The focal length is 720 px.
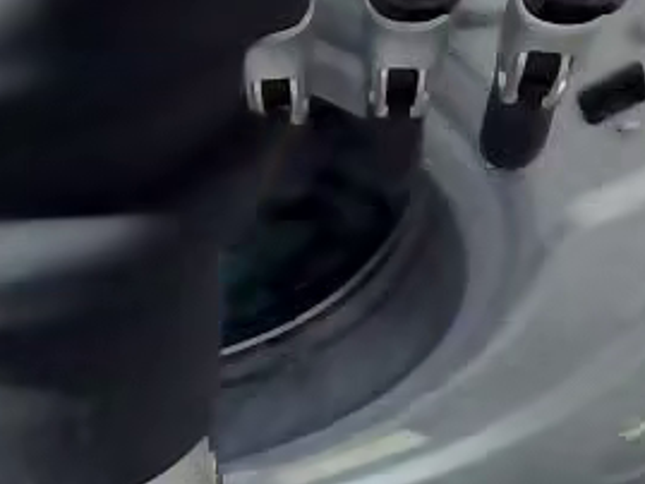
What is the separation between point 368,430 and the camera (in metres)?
0.393

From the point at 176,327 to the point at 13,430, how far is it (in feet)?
0.047

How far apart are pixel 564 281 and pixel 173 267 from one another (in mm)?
257

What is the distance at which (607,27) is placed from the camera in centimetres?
19.1

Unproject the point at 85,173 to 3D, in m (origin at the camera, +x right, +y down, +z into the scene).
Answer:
(-0.016, -0.005, 0.051)

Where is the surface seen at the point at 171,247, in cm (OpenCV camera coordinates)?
(-1.1, 0.1, 5.5)

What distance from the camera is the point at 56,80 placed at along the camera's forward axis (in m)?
0.048

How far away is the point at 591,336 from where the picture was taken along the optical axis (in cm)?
33.0

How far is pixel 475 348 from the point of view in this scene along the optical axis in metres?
0.329

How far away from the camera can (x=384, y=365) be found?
354 millimetres

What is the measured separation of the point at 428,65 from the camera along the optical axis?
0.152 meters

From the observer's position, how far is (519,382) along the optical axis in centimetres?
36.0

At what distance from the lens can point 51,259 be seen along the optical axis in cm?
5.0

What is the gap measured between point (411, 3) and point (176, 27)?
0.283 ft

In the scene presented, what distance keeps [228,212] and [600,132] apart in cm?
18.8

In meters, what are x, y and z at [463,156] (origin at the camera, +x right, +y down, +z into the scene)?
(0.044, -0.026, 0.231)
